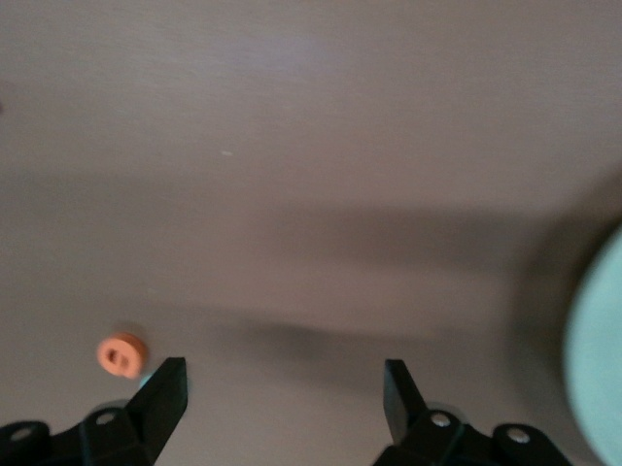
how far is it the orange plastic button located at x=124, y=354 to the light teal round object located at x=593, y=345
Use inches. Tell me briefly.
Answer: ~10.2 in
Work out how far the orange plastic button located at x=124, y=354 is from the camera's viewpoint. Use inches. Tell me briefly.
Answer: 8.8 in, roughly.
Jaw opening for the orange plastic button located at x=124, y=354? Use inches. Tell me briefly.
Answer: Approximately 1.1 in.
